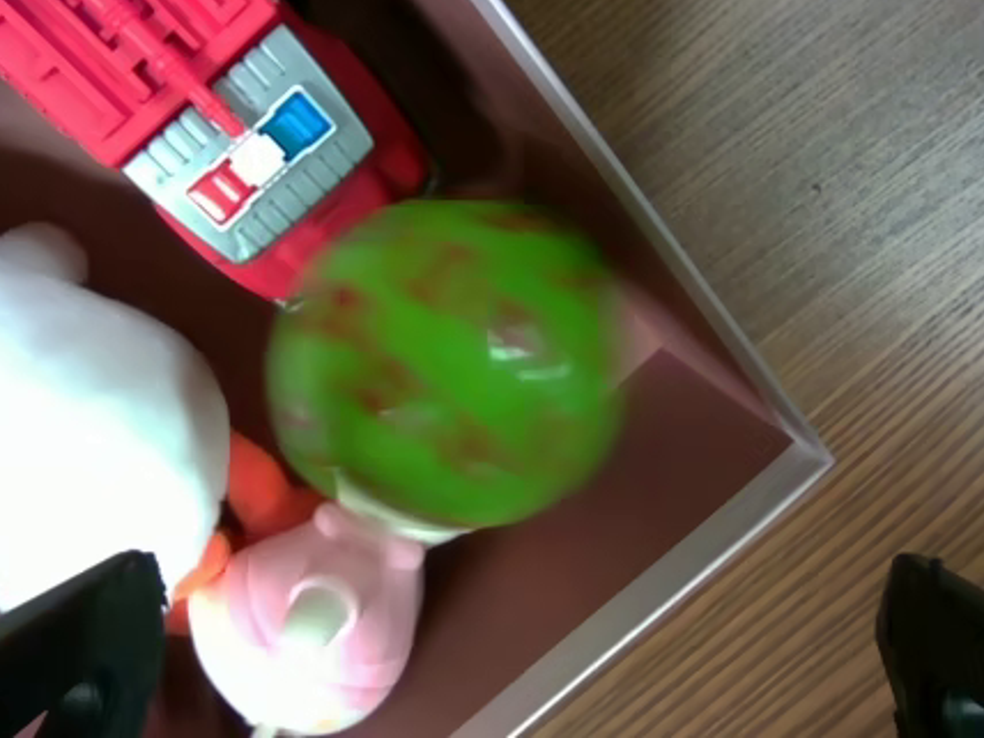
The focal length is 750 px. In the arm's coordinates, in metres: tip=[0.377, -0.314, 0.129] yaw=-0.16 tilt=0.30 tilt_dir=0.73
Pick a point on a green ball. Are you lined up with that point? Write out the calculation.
Green ball: pixel (444, 339)
Where the gripper would land: (473, 451)
Gap right in the image ≈ -0.005 m
Gap up in the image ≈ 0.021 m
Image right, in the arm's axes = (cos(yaw), sin(yaw)) = (cos(-0.16), sin(-0.16)) = (0.987, -0.159)
Image up, in the arm's axes = (-sin(yaw), cos(yaw)) = (0.159, 0.987)
Move = gap right × image right + gap up × image up = -0.005 × (0.987, -0.159) + 0.021 × (0.159, 0.987) = (-0.002, 0.022) m
Goal = tip + move = (0.377, -0.314) + (-0.002, 0.022) = (0.375, -0.292) m
Distance to move = √((-0.002)² + 0.022²) = 0.022 m
Lined up (within 0.02 m)? 0.022 ≥ 0.02, so no
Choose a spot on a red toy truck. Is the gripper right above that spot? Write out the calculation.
Red toy truck: pixel (113, 10)
Where the gripper would land: (473, 451)
Gap right in the image ≈ -0.060 m
Gap up in the image ≈ 0.077 m
Image right, in the arm's axes = (cos(yaw), sin(yaw)) = (cos(-0.16), sin(-0.16)) = (0.987, -0.159)
Image up, in the arm's axes = (-sin(yaw), cos(yaw)) = (0.159, 0.987)
Move = gap right × image right + gap up × image up = -0.060 × (0.987, -0.159) + 0.077 × (0.159, 0.987) = (-0.047, 0.086) m
Goal = tip + move = (0.377, -0.314) + (-0.047, 0.086) = (0.330, -0.228) m
Distance to move = √((-0.047)² + 0.086²) = 0.098 m
Lined up (within 0.02 m)? 0.098 ≥ 0.02, so no
